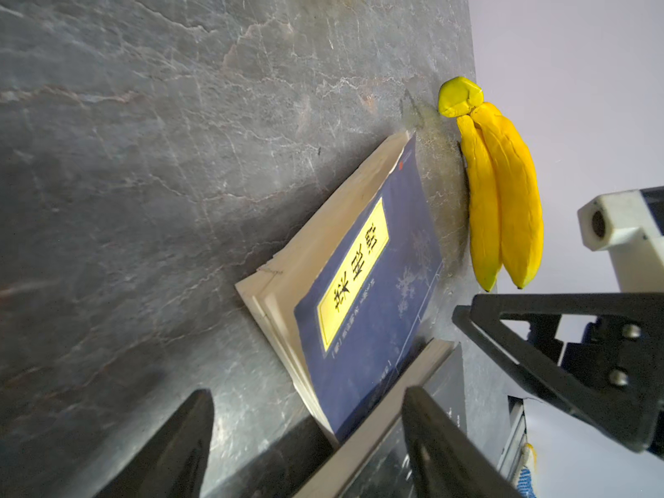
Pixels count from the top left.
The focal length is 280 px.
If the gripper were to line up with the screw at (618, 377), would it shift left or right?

Right.

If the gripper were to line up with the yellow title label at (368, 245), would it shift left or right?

Right.

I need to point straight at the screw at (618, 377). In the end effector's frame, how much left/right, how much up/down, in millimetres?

Right 147 millimetres, down 21 millimetres.

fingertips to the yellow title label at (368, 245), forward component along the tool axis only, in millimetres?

86 millimetres.

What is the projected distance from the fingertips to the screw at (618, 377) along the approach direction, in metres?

0.027 metres.

